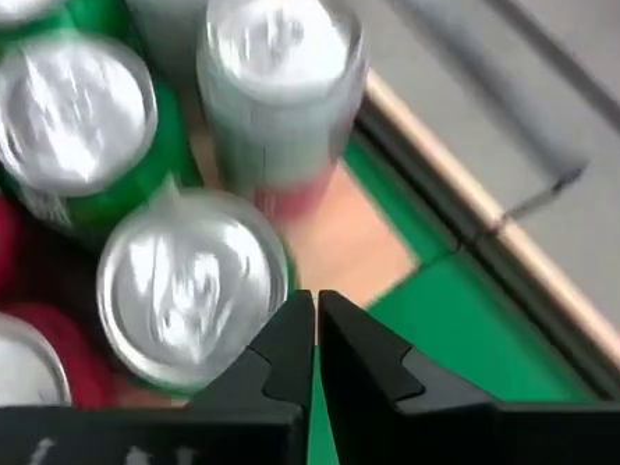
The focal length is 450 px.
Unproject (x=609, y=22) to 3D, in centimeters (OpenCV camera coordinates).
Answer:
(97.4, -68.4, 153.6)

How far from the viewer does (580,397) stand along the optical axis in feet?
0.992

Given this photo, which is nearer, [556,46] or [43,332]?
[43,332]

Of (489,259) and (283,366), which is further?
(489,259)

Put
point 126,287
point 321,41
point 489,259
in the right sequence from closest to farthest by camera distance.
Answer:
point 126,287 → point 321,41 → point 489,259

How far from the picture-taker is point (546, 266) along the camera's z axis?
31.8 cm

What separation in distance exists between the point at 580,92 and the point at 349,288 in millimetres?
1501

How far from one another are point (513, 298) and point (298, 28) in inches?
9.47

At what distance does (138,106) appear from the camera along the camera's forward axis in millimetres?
144

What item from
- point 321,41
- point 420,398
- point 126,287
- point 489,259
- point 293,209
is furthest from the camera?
point 489,259

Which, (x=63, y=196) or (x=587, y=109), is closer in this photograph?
(x=63, y=196)

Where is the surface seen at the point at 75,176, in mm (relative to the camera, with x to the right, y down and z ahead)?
(-73, -18, 136)

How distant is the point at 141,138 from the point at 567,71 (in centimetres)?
163.6

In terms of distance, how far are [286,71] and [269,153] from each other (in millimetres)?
32

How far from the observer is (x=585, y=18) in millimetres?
1529

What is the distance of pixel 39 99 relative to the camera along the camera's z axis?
0.142 m

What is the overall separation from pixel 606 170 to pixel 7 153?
1557 mm

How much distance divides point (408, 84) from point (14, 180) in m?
1.357

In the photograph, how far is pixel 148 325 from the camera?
0.345ft

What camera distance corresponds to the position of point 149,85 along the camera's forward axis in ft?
0.480

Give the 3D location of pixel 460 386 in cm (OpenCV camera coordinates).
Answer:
(2.1, 2.2, 6.4)

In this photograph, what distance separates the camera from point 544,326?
308mm

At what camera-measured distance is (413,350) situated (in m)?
0.076
